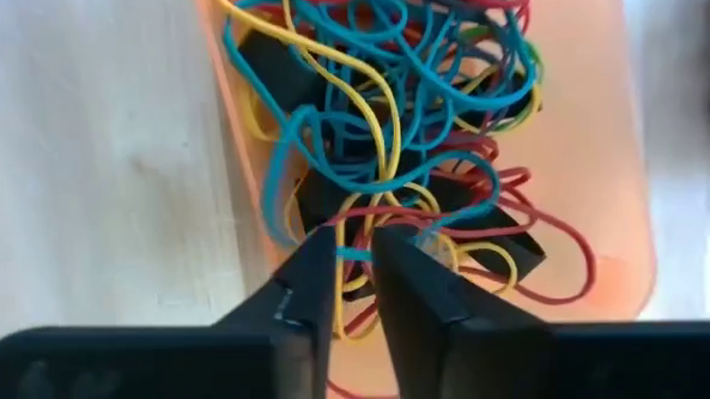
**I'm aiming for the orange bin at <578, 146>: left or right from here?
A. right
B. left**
A.

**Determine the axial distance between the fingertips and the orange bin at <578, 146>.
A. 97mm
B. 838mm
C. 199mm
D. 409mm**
A.

